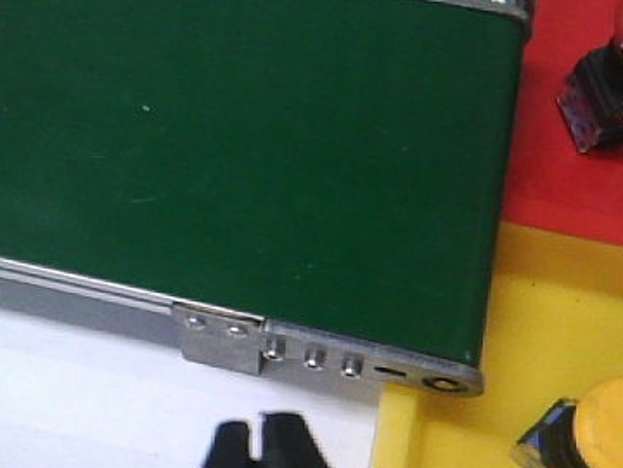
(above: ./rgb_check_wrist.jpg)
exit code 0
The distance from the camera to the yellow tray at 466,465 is 352 mm.
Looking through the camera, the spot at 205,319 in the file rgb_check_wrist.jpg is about 306 mm away.
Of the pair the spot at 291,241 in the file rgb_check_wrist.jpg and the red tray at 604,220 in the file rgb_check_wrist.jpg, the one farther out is the red tray at 604,220 in the file rgb_check_wrist.jpg.
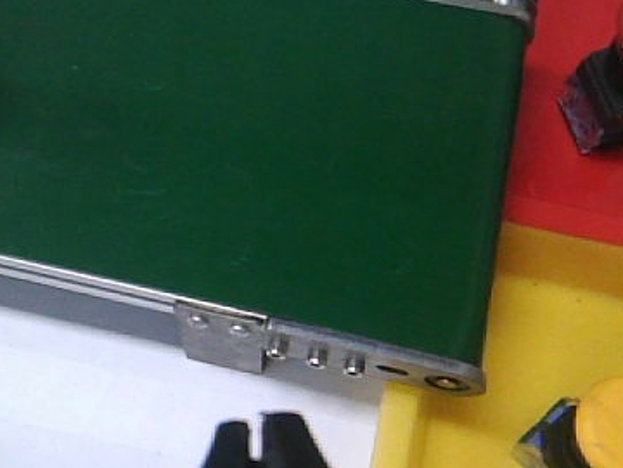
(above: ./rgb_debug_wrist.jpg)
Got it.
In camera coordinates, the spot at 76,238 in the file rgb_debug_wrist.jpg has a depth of 306 mm.
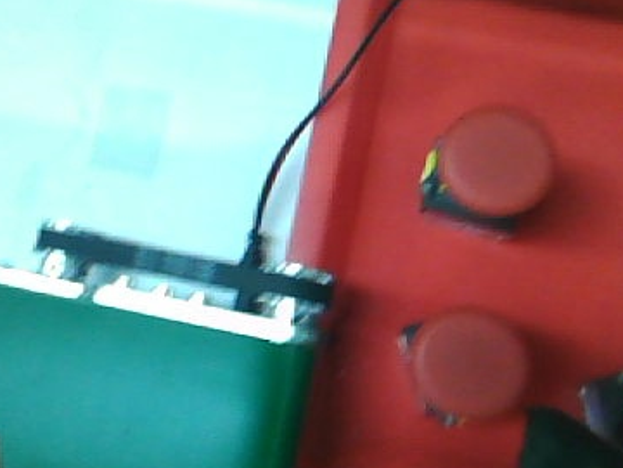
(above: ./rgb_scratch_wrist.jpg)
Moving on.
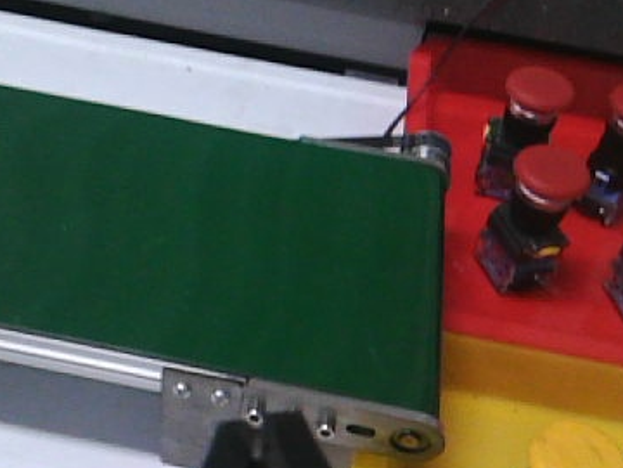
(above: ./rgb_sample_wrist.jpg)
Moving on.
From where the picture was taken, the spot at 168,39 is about 621 mm away.
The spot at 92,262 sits 363 mm from the camera.
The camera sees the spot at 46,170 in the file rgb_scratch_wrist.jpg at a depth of 368 mm.
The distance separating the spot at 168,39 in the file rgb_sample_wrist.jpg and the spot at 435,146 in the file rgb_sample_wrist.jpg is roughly 258 mm.
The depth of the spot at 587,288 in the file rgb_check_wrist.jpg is 384 mm.
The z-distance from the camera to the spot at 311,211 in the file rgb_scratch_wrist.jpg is 331 mm.
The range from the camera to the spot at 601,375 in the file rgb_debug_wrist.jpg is 372 mm.
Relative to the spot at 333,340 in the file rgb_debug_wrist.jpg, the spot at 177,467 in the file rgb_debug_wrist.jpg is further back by 47 mm.
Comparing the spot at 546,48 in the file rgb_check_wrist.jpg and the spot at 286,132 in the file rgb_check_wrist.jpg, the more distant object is the spot at 546,48 in the file rgb_check_wrist.jpg.
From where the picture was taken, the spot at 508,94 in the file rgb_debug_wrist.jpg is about 344 mm away.
